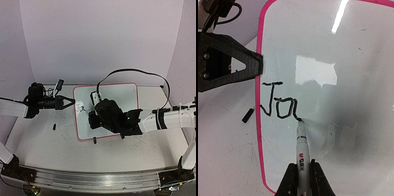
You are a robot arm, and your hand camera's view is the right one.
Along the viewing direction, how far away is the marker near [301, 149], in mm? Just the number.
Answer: 103
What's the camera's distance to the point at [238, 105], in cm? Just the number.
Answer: 39.0
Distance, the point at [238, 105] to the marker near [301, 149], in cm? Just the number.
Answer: 33.5
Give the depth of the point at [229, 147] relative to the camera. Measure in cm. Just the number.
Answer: 31.3
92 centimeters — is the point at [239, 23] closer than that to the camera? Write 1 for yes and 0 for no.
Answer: 1
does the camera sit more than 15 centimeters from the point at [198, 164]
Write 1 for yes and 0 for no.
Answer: 1
